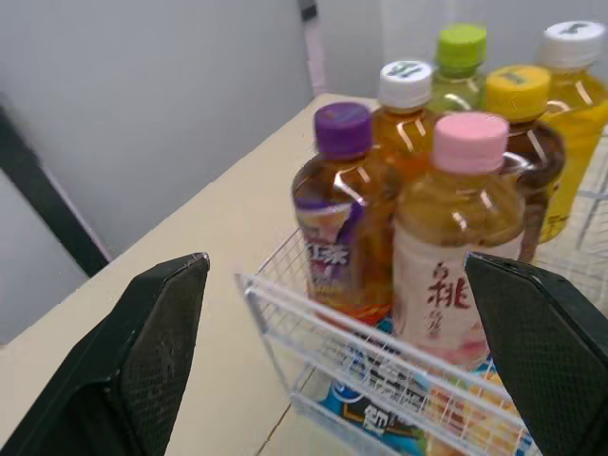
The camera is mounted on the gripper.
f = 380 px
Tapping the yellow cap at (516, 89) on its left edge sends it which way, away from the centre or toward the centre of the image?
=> away from the centre
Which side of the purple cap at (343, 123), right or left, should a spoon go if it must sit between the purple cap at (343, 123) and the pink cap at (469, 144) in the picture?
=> right
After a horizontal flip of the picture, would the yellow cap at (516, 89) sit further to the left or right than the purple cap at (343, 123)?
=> left
